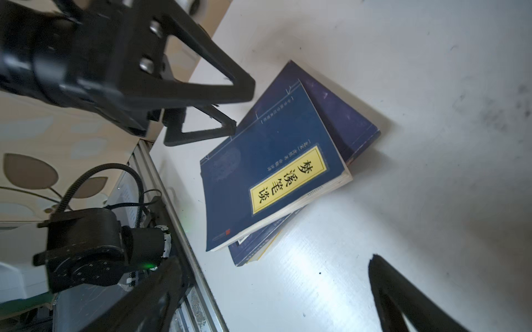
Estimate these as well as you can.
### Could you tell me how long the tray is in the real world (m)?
I can't find the tray in this picture.

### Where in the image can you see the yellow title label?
<268, 184>

